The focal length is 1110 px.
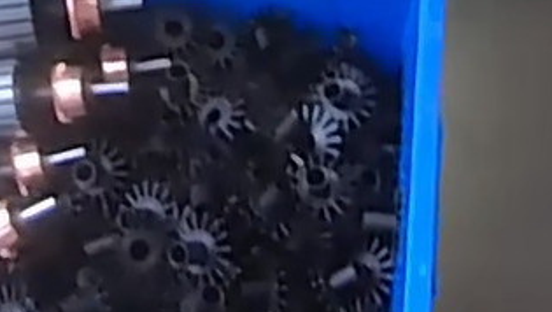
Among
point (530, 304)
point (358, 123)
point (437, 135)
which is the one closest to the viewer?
point (437, 135)

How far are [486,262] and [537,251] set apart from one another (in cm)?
6.8

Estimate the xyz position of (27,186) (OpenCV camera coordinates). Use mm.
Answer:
(-170, 21, 752)

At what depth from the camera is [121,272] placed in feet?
2.35

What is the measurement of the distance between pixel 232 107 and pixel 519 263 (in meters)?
0.78

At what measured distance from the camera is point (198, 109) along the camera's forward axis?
30.69 inches

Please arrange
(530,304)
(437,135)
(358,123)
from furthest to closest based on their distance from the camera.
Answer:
(530,304) → (358,123) → (437,135)

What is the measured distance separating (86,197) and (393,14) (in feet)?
0.89

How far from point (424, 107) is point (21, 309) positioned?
0.28 metres

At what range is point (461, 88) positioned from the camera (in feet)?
4.91

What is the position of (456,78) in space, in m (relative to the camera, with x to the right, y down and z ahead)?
(0.241, -0.104, 1.495)

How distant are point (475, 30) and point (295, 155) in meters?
0.80

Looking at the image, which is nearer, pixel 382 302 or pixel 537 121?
pixel 382 302

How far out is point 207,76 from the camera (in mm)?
809

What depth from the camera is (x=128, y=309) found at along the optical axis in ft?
2.33

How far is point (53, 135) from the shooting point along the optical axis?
745mm

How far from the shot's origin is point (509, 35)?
1473 mm

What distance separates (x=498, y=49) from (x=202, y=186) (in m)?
0.84

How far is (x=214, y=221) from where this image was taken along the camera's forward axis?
719mm

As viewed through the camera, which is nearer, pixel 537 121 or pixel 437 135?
pixel 437 135

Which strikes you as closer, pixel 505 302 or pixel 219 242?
pixel 219 242

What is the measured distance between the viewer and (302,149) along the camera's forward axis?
0.76 metres

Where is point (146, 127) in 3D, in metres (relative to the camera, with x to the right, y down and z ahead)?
(-0.090, -0.020, 0.772)
